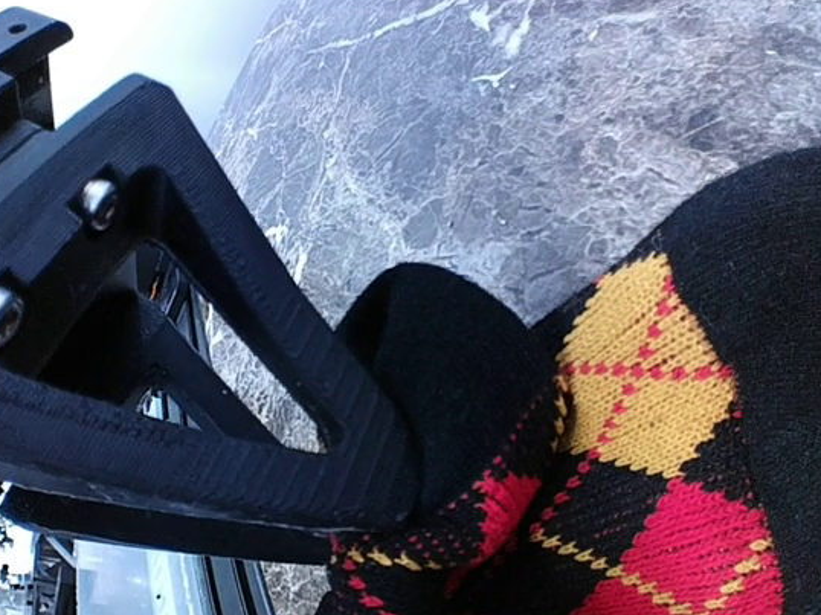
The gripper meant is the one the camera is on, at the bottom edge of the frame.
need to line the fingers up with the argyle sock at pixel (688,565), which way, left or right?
Hmm, right.
